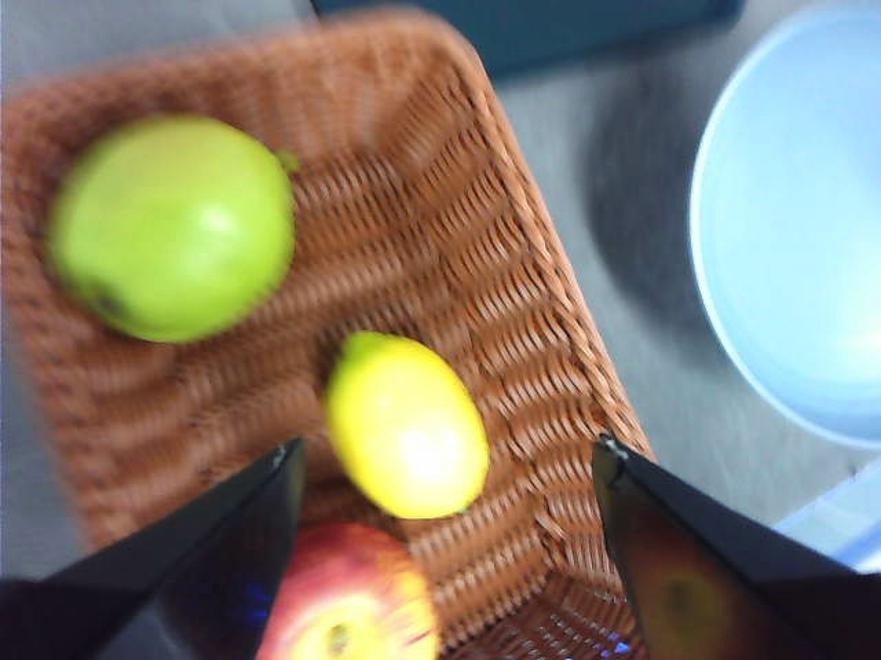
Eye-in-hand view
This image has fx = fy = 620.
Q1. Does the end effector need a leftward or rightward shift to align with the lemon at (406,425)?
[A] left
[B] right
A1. [A]

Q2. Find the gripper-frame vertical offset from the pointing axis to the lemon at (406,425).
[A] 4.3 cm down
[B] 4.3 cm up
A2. [A]

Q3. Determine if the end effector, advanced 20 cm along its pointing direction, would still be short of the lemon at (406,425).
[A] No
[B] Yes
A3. [A]

